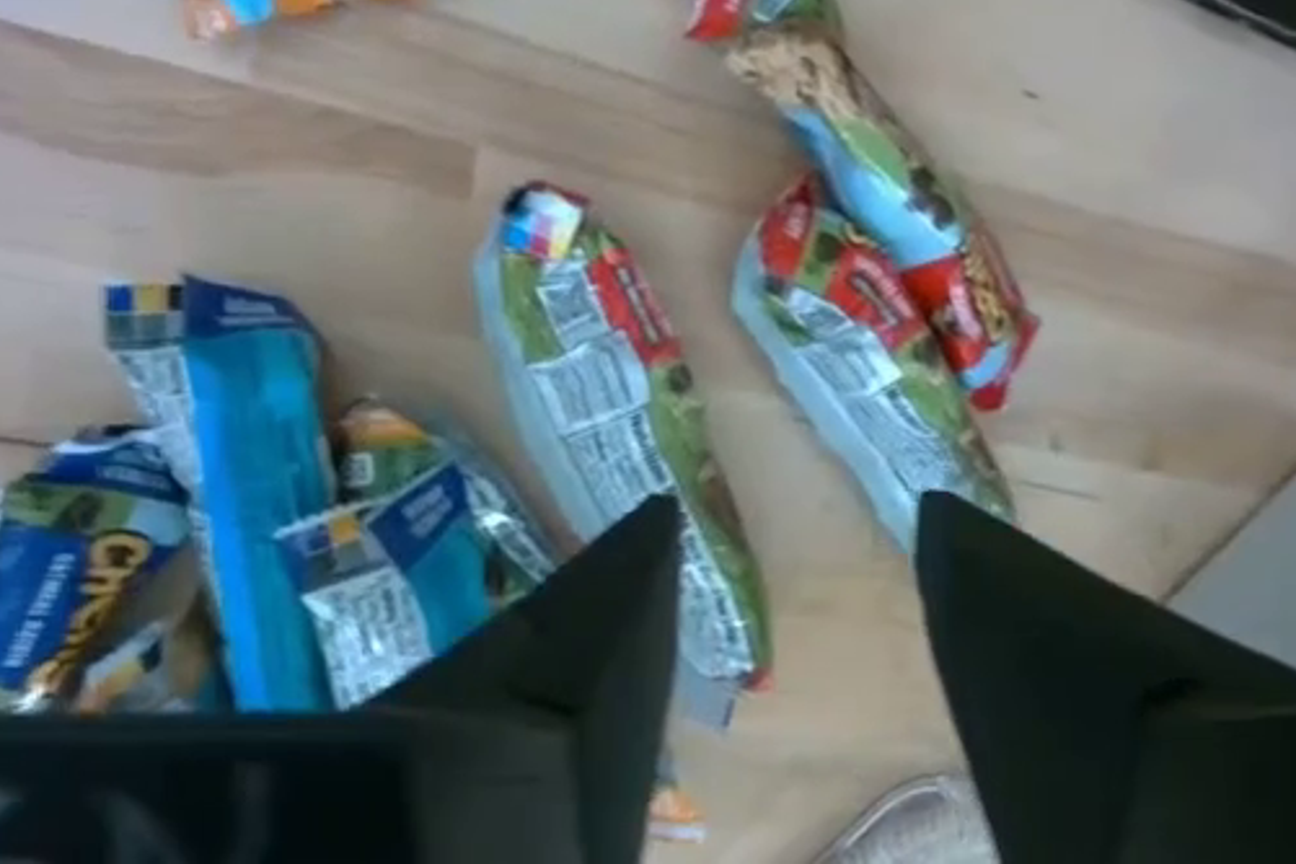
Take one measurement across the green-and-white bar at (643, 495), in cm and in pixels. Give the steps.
Real span ≈ 13.3 cm
Opposite edges: (514, 189), (734, 711)
Span in the image = sqrt((734 - 514)^2 + (711 - 189)^2) = 566 px
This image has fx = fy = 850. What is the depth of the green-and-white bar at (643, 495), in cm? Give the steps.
Depth = focal length * real span / span in the image = 850 * 13.3 / 566 = 20.0 cm
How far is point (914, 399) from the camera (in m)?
0.21
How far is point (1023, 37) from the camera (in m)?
0.23
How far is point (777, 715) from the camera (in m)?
0.24
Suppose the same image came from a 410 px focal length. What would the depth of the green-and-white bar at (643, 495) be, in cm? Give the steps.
Depth = focal length * real span / span in the image = 410 * 13.3 / 566 = 9.6 cm
